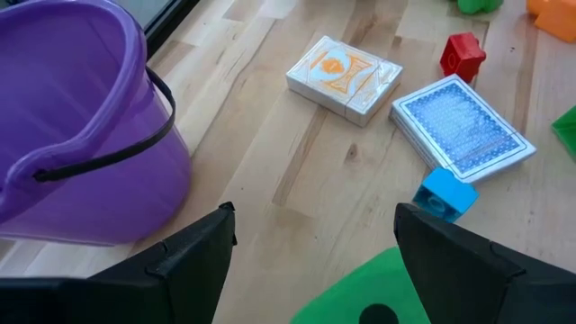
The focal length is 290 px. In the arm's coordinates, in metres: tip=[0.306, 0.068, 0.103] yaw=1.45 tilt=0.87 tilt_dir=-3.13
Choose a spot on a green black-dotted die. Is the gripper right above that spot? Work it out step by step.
Green black-dotted die: pixel (378, 292)
Going straight down, the gripper lands at: (330, 269)
Error right in the picture ≈ 0.023 m
Error up in the picture ≈ -0.023 m
Picture right, in the arm's axes = (cos(yaw), sin(yaw)) = (cos(1.45), sin(1.45)) = (0.121, 0.993)
Picture up, in the arm's axes = (-sin(yaw), cos(yaw)) = (-0.993, 0.121)
Move = error right × picture right + error up × picture up = 0.023 × (0.121, 0.993) + (-0.023) × (-0.993, 0.121) = (0.026, 0.020) m
New position = tip + move = (0.306, 0.068) + (0.026, 0.020) = (0.332, 0.088) m
Length of the move = √(0.026² + 0.020²) = 0.033 m
Lined up (within 0.02 m)? 0.033 ≥ 0.02, so no
